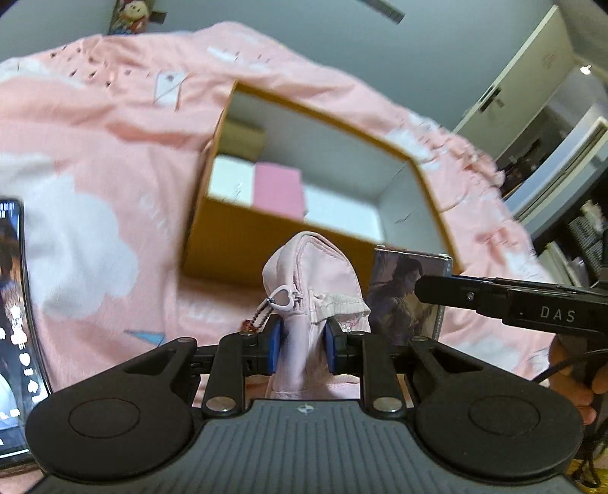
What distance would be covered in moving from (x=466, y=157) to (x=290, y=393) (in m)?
1.271

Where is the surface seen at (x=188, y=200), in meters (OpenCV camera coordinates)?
(-0.123, -0.057, 0.279)

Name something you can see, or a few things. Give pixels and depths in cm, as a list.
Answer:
- pink pouch (312, 281): 14.6 cm

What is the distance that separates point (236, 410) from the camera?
58 mm

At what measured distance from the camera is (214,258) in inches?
9.45

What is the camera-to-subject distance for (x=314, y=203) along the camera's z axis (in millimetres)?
410

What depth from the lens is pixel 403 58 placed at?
1.572 m

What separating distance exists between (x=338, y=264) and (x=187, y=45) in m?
0.567

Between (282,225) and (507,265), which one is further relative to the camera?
(507,265)

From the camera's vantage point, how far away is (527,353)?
0.938ft

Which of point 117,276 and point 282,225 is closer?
point 117,276

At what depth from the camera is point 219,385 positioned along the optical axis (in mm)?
69

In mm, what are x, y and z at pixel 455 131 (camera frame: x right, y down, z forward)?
(1143, -931, 1787)

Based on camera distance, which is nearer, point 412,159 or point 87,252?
point 87,252

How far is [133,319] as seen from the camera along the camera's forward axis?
15.5cm

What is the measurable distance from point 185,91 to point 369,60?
5.835 ft

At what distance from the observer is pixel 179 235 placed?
249mm

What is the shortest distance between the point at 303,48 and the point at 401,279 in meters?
1.950
